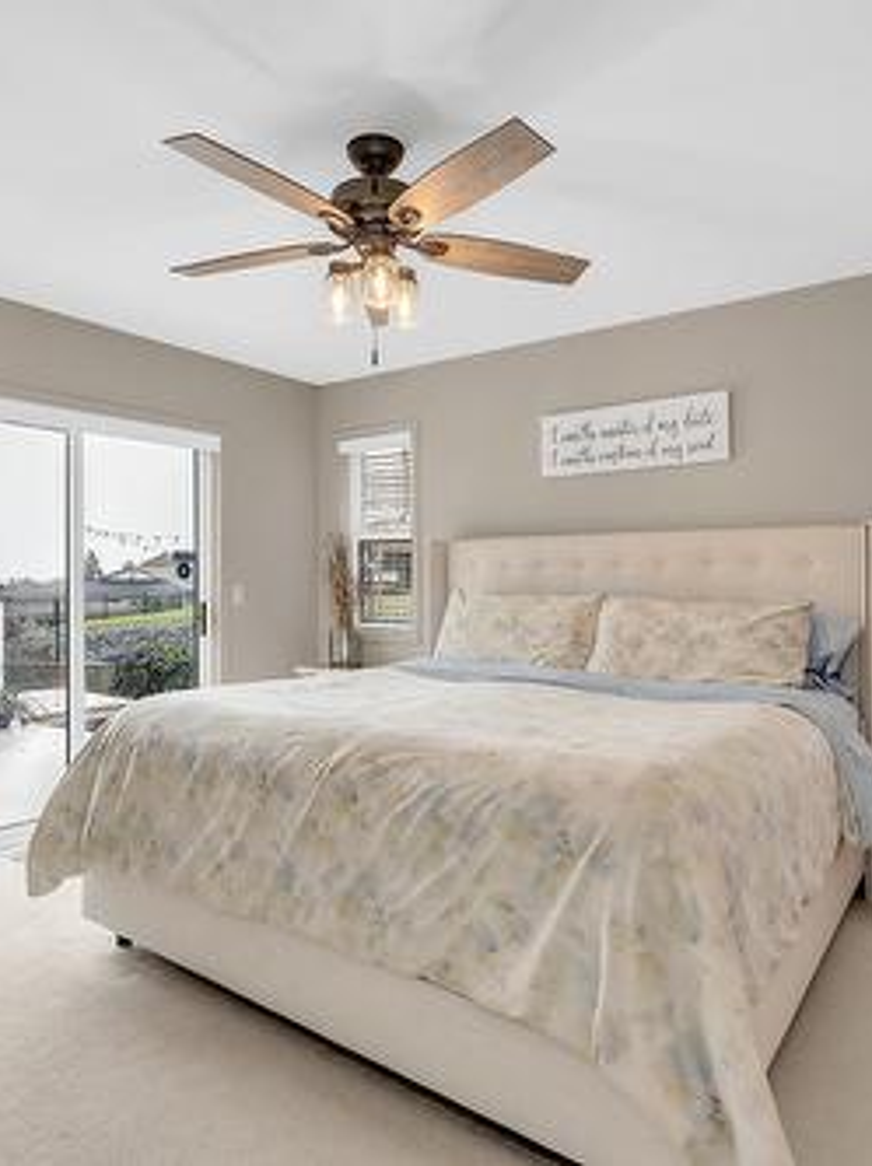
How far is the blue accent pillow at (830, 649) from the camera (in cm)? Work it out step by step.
Endpoints: (838, 614), (827, 692)
True span ≈ 30.3 cm
Apparent span = √((838 − 827)² + (692 − 614)²) = 79 px
Focal length ≈ 810 px
Depth = focal length × true span / apparent span = 810 × 30.3 / 79 = 310.7 cm
